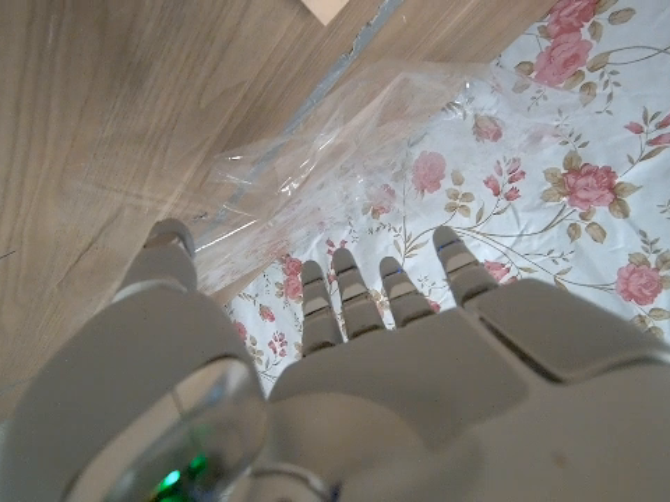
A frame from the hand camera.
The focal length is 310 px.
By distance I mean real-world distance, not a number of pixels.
The point at x=126, y=218 lies at a distance from the point at x=177, y=173 of about 6.7 cm.
The camera is separated from the point at x=177, y=173 by 27.6 cm.
From the point at x=169, y=195 to the point at x=500, y=42 it is 44.3 cm.
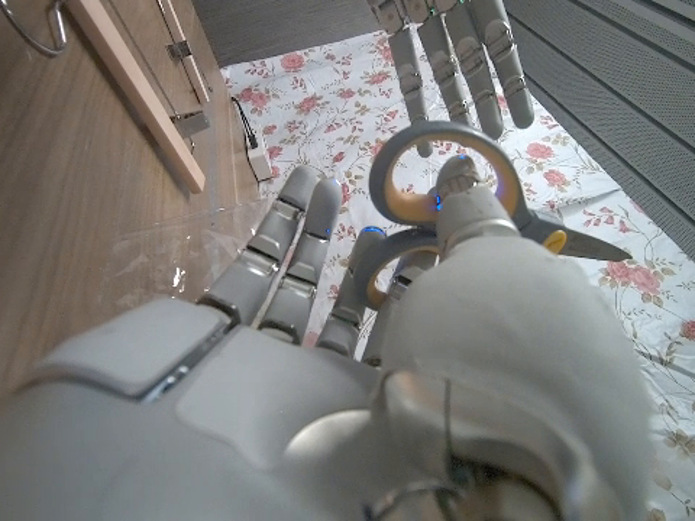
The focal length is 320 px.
The point at x=47, y=39 lies at a distance from the point at x=582, y=74 of about 205.0 cm.
The camera is separated from the point at x=3, y=301 by 15.1 cm.
From the point at x=233, y=158 to the point at x=281, y=32 it is 154.1 cm.
